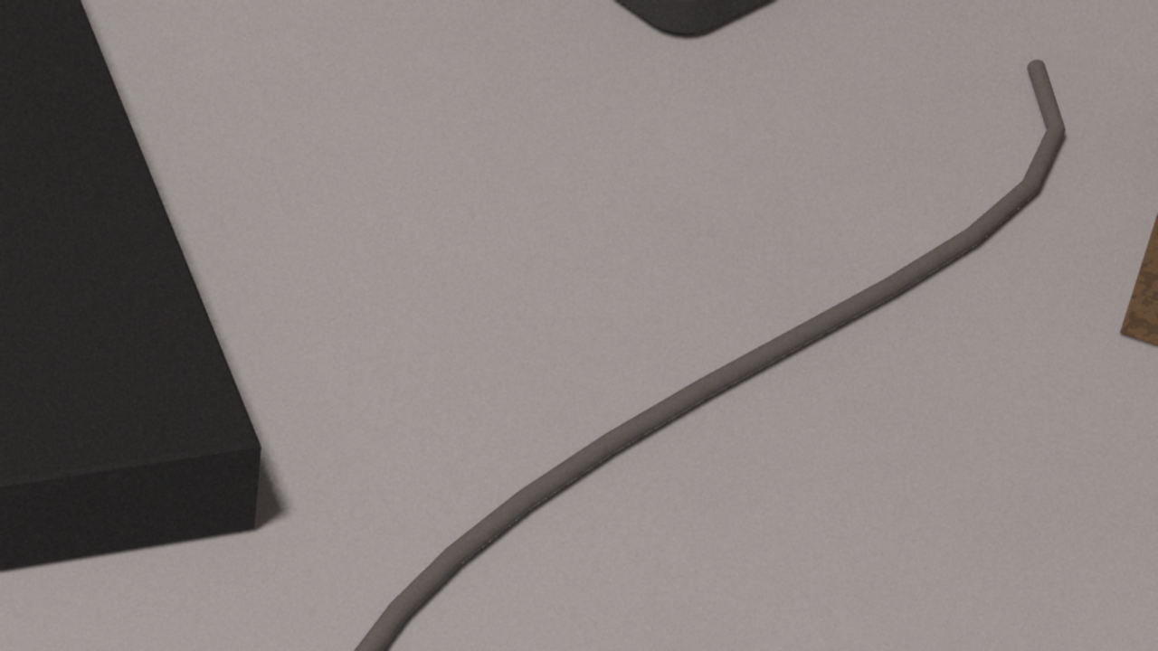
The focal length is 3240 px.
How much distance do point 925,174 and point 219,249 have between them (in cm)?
14.2

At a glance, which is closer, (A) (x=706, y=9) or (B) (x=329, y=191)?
(B) (x=329, y=191)

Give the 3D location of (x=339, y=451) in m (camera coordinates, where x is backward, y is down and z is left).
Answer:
(-0.559, 0.022, 0.041)

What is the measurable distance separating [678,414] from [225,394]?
86 mm

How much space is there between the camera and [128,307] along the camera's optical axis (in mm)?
549

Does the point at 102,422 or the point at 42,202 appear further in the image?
the point at 42,202

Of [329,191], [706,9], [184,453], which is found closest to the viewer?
[184,453]

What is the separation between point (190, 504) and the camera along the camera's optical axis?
532 mm

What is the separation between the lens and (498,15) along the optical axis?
2.169 ft

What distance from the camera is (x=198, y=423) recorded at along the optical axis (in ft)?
1.74

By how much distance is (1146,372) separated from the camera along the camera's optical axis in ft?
1.98

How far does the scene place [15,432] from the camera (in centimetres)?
52.3

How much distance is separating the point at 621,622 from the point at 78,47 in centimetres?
15.6

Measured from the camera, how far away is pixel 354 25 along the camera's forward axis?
0.65 m

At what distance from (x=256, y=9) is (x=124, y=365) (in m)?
0.13

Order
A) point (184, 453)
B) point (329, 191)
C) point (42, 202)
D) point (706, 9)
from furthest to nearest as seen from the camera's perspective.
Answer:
point (706, 9), point (329, 191), point (42, 202), point (184, 453)

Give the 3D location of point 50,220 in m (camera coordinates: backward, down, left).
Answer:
(-0.564, -0.018, 0.092)

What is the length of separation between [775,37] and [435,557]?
0.17 metres

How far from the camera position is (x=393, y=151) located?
62.3 cm

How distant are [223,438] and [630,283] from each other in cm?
10.4

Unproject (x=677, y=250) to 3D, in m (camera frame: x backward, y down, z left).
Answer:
(-0.612, -0.014, -0.019)

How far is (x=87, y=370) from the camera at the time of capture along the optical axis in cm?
53.6

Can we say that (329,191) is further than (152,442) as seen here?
Yes
